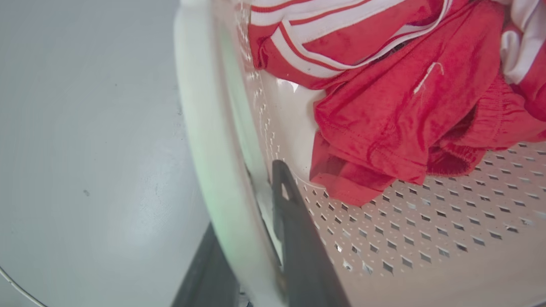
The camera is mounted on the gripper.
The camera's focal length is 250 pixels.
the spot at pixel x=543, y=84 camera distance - 191 mm
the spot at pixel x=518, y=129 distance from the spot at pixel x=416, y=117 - 92 mm
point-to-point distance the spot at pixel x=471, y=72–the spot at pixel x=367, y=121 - 97 mm
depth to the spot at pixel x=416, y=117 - 216 mm
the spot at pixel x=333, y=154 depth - 239 mm
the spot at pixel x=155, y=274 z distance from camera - 421 mm
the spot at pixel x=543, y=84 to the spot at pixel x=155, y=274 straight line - 551 mm
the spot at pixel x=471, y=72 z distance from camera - 210 mm
